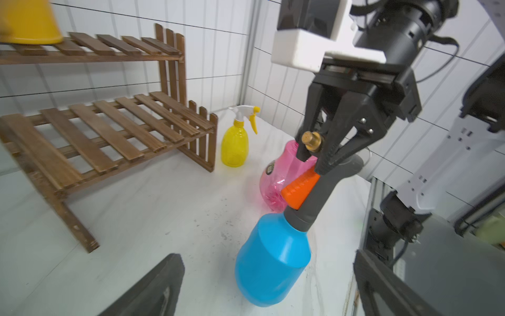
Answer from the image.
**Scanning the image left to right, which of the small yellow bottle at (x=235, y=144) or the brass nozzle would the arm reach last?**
The brass nozzle.

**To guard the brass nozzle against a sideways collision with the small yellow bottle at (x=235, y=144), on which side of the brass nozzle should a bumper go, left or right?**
Left.

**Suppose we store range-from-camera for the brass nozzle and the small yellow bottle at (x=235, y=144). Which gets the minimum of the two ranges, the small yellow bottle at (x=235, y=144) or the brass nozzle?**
The brass nozzle.

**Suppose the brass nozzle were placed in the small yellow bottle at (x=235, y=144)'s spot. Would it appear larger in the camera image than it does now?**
No.

